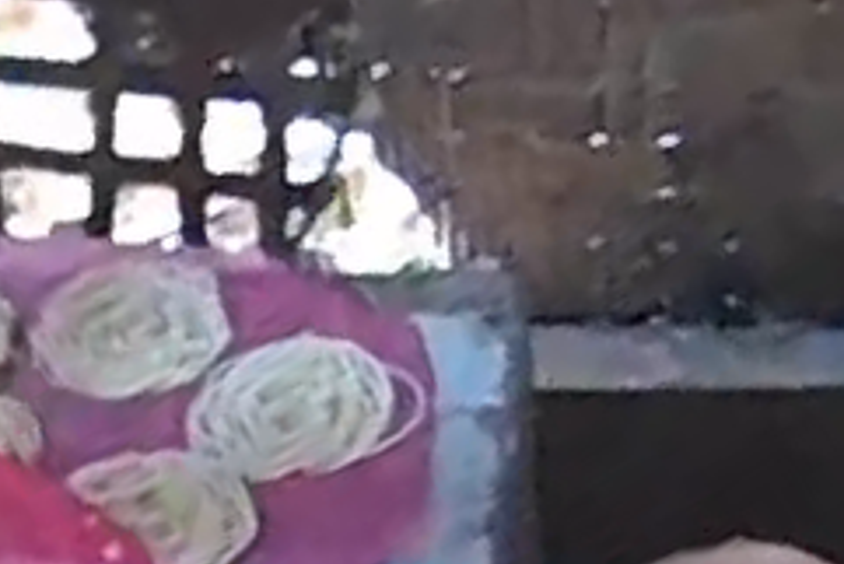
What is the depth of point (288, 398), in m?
0.715
